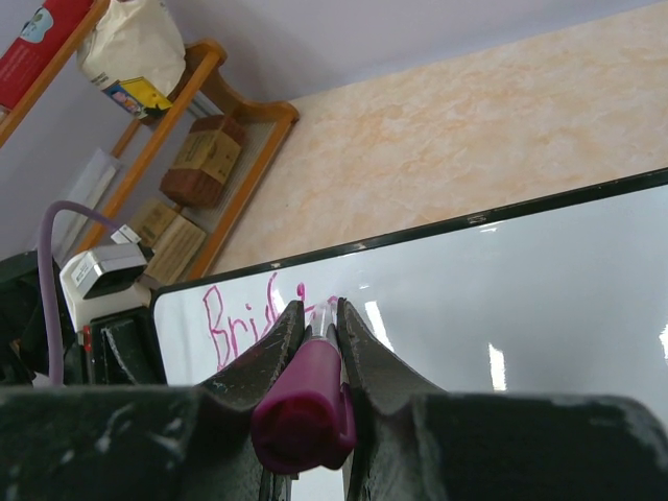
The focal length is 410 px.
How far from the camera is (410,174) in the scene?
0.48 metres

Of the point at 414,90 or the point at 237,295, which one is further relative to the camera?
the point at 414,90

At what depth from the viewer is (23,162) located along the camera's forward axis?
2.139 ft

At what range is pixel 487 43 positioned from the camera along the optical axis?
51.8 centimetres

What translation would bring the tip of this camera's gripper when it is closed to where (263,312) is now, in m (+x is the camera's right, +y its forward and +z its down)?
(-0.039, 0.101, 0.016)

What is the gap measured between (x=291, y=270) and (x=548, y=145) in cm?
30.5

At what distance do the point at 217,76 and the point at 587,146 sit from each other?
21.82 inches

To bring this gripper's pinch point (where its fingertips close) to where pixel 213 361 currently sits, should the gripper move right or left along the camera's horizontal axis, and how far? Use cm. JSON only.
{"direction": "left", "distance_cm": 8.0}

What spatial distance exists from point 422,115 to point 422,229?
379 mm

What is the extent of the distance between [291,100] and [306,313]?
589mm

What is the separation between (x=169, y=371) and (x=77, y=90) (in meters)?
0.62

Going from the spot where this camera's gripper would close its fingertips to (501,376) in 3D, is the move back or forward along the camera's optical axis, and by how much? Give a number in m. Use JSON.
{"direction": "forward", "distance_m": 0.022}

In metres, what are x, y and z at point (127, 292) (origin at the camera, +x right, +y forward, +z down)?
(-0.175, 0.345, 0.033)

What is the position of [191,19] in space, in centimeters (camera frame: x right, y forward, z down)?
(-23.1, 65.7, -38.1)

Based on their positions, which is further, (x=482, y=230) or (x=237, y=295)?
(x=237, y=295)

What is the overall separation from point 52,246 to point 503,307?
0.60 m

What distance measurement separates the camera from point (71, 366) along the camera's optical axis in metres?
0.32

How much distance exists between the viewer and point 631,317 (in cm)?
14.2

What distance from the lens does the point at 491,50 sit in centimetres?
50.2

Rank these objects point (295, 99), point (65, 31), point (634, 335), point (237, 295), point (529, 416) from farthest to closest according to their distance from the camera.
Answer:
point (295, 99) > point (65, 31) > point (237, 295) > point (634, 335) > point (529, 416)

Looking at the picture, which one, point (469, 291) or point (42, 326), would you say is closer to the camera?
point (469, 291)

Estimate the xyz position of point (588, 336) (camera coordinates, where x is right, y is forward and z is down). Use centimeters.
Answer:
(9.5, 15.1, 3.1)

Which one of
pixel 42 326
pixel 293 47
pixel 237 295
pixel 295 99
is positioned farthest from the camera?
pixel 295 99

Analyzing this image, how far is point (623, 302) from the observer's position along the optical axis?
0.470ft

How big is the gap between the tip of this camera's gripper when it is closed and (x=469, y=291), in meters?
0.07

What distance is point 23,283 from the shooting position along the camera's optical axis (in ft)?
1.08

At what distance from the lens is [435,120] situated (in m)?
0.50
